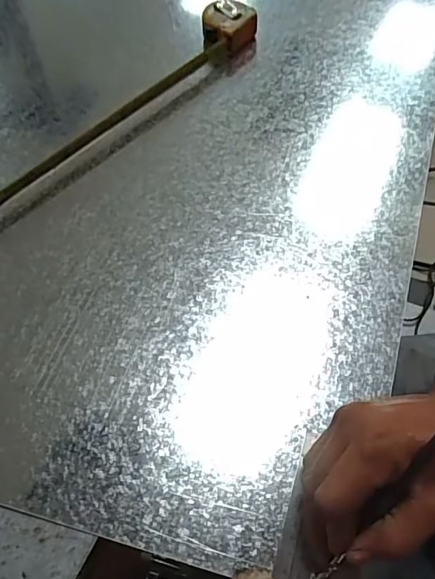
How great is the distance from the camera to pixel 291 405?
337 millimetres

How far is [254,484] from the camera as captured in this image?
0.30 metres

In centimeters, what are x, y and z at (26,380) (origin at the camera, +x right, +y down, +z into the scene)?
(-15.0, 7.5, 35.6)

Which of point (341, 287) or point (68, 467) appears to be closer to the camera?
point (68, 467)

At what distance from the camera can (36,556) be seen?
0.903 ft

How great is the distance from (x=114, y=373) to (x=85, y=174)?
0.23m

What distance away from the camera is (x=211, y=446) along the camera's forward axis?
12.55 inches

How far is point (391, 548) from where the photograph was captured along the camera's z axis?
0.719 feet

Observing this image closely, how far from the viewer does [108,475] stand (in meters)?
0.31

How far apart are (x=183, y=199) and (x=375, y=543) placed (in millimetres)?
352

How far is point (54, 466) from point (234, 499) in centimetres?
13.2

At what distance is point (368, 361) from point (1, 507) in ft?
0.97

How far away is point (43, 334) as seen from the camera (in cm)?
38.1

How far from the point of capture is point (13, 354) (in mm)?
371

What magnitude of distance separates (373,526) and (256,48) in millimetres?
565

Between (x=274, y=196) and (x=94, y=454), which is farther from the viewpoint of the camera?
(x=274, y=196)

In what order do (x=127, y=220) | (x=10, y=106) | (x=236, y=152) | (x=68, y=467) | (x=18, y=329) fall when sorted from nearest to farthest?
1. (x=68, y=467)
2. (x=18, y=329)
3. (x=127, y=220)
4. (x=236, y=152)
5. (x=10, y=106)

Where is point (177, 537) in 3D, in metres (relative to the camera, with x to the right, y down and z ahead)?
(-0.027, 0.168, 0.278)

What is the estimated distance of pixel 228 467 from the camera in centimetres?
30.9

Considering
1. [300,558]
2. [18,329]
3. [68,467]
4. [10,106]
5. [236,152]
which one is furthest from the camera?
[10,106]

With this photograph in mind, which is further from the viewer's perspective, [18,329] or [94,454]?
[18,329]

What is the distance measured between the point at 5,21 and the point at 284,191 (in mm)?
447

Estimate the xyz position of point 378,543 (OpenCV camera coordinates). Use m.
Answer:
(0.089, 0.140, 0.223)
